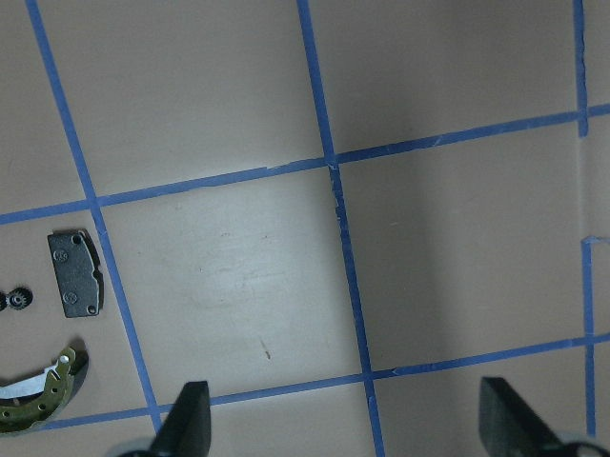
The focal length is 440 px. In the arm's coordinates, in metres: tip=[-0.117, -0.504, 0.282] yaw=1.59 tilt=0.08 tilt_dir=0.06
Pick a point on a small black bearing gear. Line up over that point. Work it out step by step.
Small black bearing gear: at (20, 299)
Where the gripper would land: (320, 232)
Offset right in the image ≈ -0.313 m
Offset up in the image ≈ -0.062 m
Image right, in the arm's axes = (cos(yaw), sin(yaw)) = (cos(1.59), sin(1.59)) = (-0.019, 1.000)
Image up, in the arm's axes = (-sin(yaw), cos(yaw)) = (-1.000, -0.019)
Move = offset right × image right + offset up × image up = -0.313 × (-0.019, 1.000) + (-0.062) × (-1.000, -0.019) = (0.068, -0.312) m
New position = tip + move = (-0.117, -0.504) + (0.068, -0.312) = (-0.049, -0.816) m
Distance to move = √(0.068² + (-0.312)²) = 0.319 m
Already lined up (within 0.02 m)? 0.319 ≥ 0.02, so no
